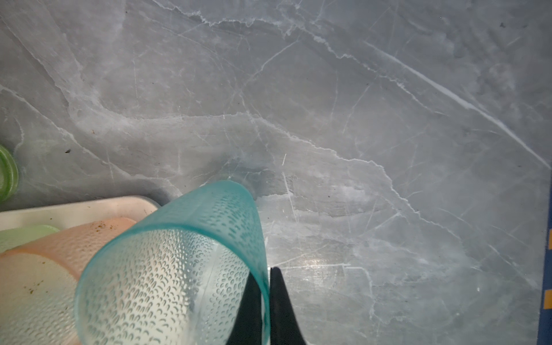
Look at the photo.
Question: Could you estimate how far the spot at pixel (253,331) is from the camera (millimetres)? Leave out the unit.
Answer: 60

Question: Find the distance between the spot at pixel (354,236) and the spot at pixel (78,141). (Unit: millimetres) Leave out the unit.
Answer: 292

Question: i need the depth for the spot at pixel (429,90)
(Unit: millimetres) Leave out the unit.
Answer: 189

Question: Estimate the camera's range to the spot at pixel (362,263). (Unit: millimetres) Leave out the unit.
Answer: 209

